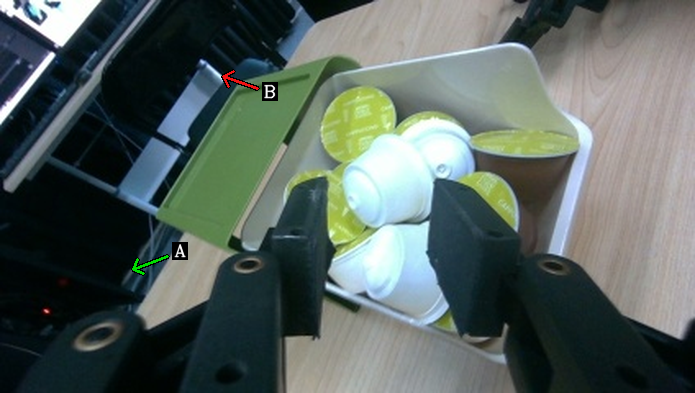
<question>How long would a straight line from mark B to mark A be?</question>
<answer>Best guess: 44.4 in.</answer>
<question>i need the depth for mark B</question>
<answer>It's about 75.0 in away.</answer>
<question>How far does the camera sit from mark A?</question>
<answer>Estimated at 73.0 in.</answer>
